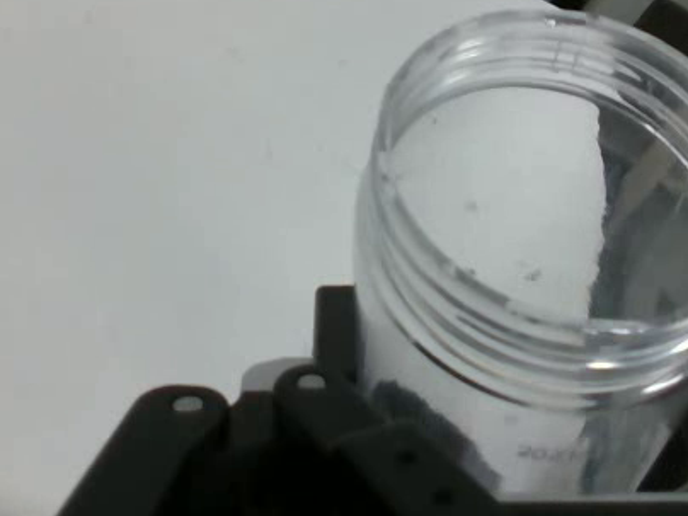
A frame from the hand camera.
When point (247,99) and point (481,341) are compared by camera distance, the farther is point (247,99).
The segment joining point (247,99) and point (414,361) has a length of 46.4 centimetres.
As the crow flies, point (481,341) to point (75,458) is 33.1 centimetres.
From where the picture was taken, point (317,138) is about 61.0 centimetres away.
